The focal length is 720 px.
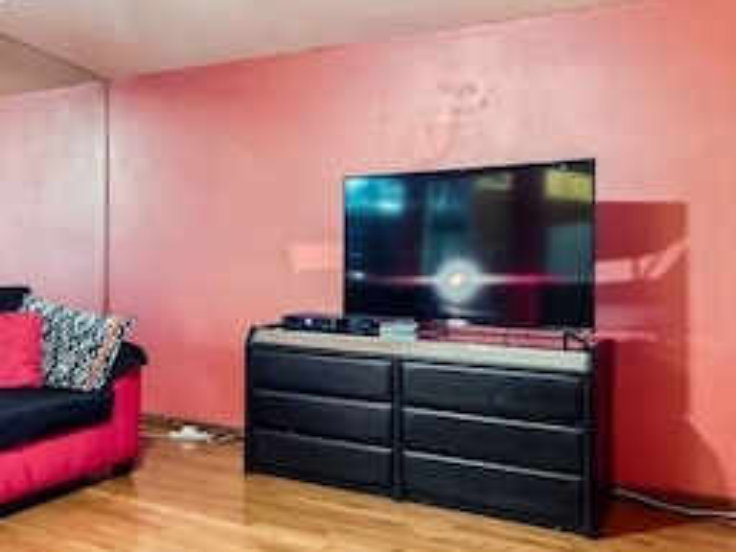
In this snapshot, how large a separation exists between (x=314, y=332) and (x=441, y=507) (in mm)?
966

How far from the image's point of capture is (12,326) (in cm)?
333

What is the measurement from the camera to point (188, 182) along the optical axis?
14.1ft

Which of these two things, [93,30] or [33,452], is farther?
[93,30]

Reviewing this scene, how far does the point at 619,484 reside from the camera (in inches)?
132

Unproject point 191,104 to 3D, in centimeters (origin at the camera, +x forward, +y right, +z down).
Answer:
(430, -110, -105)

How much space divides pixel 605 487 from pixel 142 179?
3.13 meters

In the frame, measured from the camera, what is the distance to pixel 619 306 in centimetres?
334

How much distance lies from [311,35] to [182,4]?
0.74 metres

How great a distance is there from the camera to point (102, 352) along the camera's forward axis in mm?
3304

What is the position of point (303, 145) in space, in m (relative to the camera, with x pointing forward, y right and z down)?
(4.00, -0.39, -0.74)

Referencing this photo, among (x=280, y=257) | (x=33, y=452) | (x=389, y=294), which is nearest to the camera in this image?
(x=33, y=452)

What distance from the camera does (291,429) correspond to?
3.42 meters

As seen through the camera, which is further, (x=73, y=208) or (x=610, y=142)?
(x=73, y=208)

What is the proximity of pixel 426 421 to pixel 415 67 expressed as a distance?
5.92ft

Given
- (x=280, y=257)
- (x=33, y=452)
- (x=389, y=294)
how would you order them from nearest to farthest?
(x=33, y=452) → (x=389, y=294) → (x=280, y=257)

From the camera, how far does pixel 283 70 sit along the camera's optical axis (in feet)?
13.3

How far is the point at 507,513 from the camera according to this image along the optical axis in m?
3.00

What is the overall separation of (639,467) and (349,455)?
1276 millimetres

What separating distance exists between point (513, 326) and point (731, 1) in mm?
1624

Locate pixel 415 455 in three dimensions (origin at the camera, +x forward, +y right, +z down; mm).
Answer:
(3162, 181, 770)

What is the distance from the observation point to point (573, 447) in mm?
2875
